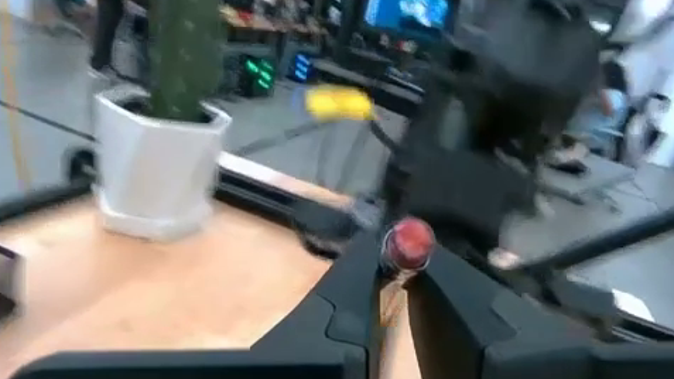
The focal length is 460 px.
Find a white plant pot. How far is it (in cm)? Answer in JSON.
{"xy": [157, 154], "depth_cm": 47.3}
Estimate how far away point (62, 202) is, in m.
0.53
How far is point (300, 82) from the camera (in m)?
5.99
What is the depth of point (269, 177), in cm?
75.6
